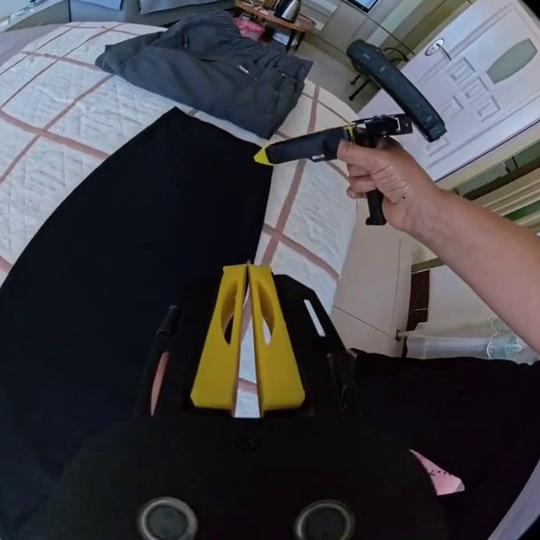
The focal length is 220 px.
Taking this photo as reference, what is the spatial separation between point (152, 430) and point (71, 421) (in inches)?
9.60

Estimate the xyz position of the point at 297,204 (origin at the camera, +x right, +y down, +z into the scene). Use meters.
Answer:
(0.044, -0.099, 0.329)

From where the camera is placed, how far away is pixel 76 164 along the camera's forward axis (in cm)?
20.1

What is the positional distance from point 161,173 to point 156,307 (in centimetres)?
17.1

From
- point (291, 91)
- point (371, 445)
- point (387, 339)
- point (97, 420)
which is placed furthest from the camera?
point (387, 339)

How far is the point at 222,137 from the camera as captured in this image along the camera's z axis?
0.960 ft

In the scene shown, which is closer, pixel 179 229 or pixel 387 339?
pixel 179 229

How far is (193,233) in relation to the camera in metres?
0.249

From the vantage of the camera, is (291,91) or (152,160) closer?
(152,160)

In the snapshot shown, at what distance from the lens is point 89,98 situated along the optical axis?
0.218m

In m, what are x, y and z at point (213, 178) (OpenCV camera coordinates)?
(-0.073, -0.123, 0.274)

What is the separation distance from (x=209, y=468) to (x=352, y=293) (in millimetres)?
1265

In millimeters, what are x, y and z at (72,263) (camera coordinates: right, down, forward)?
(-218, -8, 181)

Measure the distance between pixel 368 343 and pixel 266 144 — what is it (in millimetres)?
1213

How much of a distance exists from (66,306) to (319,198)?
1.266 ft

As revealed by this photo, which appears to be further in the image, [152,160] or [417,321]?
[417,321]

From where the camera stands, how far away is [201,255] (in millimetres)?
248

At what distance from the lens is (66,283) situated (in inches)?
6.85

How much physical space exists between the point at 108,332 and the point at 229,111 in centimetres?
34.7

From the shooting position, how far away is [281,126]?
0.351 metres

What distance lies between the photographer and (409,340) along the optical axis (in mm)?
1195

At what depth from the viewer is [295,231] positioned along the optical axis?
1.041 feet

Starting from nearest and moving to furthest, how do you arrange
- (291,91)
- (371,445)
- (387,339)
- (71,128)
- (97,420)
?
(371,445)
(97,420)
(71,128)
(291,91)
(387,339)
